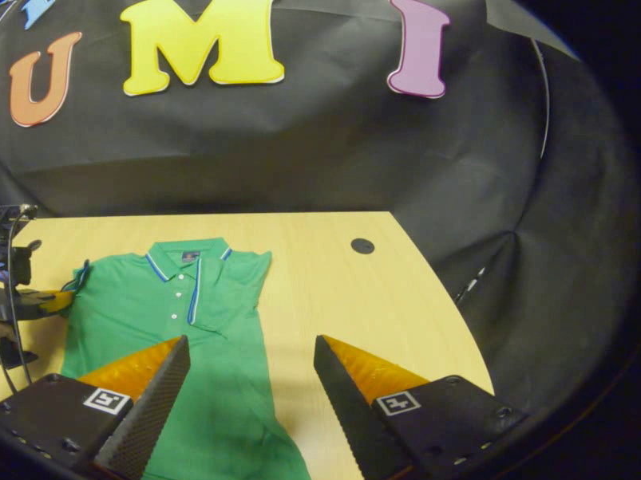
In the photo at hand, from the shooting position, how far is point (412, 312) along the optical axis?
0.44 metres

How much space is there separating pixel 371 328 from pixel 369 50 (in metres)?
0.59

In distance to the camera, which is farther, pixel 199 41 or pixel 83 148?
pixel 83 148

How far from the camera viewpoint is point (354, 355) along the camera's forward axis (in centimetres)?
12.4

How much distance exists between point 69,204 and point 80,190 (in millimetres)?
83

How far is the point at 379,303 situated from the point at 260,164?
407 millimetres

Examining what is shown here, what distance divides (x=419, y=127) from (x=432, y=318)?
1.535ft

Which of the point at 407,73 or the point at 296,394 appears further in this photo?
the point at 407,73

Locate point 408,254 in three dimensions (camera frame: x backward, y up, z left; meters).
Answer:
(-0.584, -0.040, -0.211)

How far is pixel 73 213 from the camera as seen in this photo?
1.540 ft

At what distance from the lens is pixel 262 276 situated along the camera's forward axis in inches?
17.59

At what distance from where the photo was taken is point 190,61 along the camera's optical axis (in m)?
0.33

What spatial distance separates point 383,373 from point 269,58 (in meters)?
0.55

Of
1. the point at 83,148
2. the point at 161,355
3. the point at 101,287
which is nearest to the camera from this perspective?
the point at 161,355

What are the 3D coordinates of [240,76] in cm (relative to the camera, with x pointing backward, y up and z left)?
(-38.4, 35.9, 13.1)

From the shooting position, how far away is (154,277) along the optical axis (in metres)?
0.39

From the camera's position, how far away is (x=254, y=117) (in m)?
0.45

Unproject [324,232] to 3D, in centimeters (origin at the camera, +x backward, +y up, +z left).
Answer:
(-60.9, 2.0, -1.0)

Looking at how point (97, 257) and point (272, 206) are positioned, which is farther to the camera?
point (272, 206)

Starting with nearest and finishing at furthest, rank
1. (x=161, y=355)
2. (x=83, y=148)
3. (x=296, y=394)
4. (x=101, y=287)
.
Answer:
1. (x=161, y=355)
2. (x=296, y=394)
3. (x=101, y=287)
4. (x=83, y=148)

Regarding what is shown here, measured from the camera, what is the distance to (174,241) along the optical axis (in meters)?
0.49

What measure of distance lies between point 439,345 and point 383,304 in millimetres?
141

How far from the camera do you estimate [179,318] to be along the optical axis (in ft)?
1.12
